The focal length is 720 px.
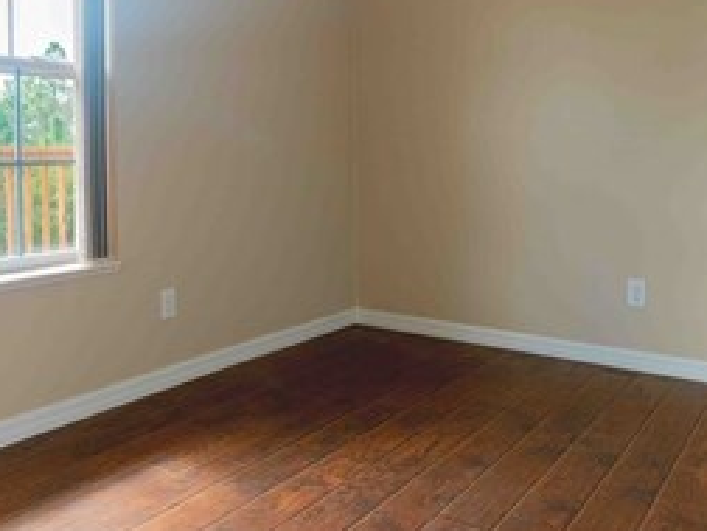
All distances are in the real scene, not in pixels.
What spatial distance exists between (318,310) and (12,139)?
197 cm

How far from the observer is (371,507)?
7.30 ft

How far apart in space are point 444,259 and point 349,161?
789 mm

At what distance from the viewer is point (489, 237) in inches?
149

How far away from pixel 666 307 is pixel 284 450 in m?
1.87

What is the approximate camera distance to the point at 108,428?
2.72 metres

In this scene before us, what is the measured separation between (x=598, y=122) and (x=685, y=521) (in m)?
1.83

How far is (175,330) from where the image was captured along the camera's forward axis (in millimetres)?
3161

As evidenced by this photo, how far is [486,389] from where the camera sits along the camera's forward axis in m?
3.22

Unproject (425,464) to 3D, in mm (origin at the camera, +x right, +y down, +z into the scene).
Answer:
(220, 628, 2512)

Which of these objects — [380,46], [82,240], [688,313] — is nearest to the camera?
[82,240]

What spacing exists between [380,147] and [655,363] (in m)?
1.74

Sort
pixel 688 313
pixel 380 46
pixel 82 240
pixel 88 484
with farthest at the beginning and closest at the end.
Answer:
pixel 380 46 > pixel 688 313 > pixel 82 240 > pixel 88 484

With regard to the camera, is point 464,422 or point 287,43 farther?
point 287,43

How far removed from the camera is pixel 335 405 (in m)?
3.01

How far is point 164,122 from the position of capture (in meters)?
2.97

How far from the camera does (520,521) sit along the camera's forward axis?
2.17 metres

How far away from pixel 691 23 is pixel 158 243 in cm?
249

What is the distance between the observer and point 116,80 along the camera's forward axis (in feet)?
8.99

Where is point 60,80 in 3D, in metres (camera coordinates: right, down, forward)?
(-1.15, -0.73, 2.64)

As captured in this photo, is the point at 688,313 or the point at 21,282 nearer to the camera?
the point at 21,282

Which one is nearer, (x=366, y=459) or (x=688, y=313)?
(x=366, y=459)

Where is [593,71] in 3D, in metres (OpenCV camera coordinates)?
(1.11, -0.93, 3.36)
